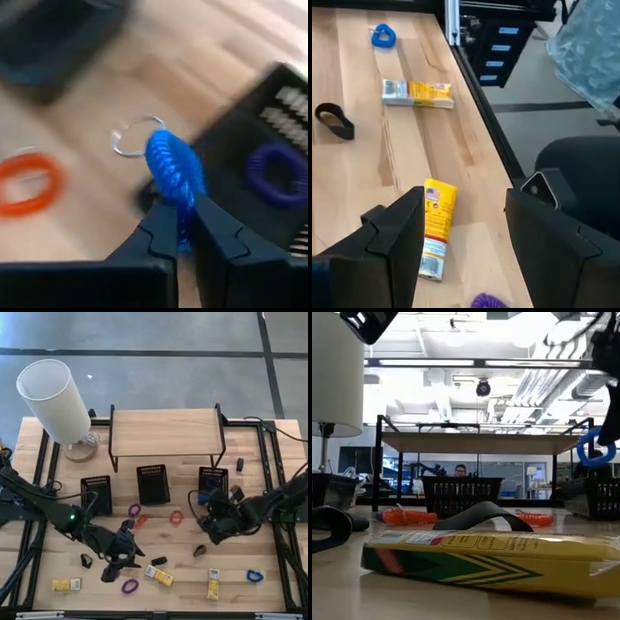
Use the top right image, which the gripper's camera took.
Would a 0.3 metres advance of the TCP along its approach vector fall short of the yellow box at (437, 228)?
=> no
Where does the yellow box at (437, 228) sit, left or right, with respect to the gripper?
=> left
